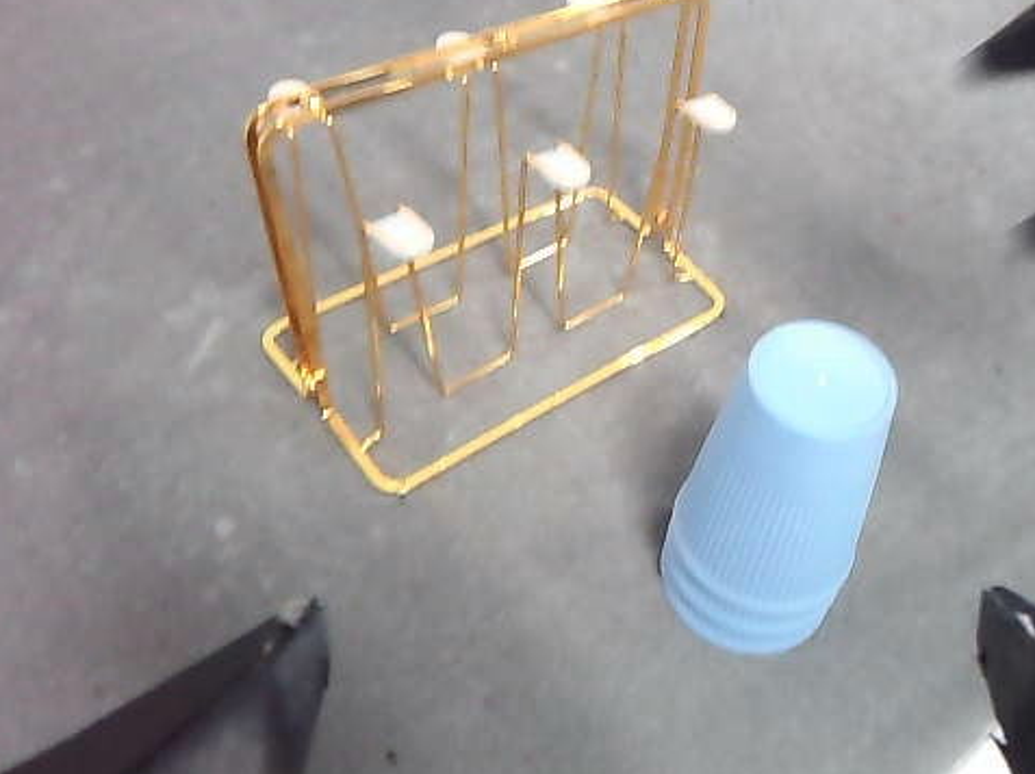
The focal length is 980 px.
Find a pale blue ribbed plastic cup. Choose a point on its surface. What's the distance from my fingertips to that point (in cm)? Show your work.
Where the fingertips would meet: at (663, 622), depth ≈ 12.3 cm
Pale blue ribbed plastic cup: at (773, 499), depth ≈ 37.9 cm
Forward = object depth - fingertip depth = 37.9 - 12.3 = 25.6 cm
Right of the fingertips ≈ 4.4 cm
Down from the fingertips ≈ 1.4 cm
Straight-line distance = sqrt(forward^2 + right^2 + down^2) = sqrt(25.6^2 + 4.4^2 + 1.4^2) = 26.0 cm
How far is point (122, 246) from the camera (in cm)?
56.0
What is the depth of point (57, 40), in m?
0.667
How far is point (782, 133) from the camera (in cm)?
70.8
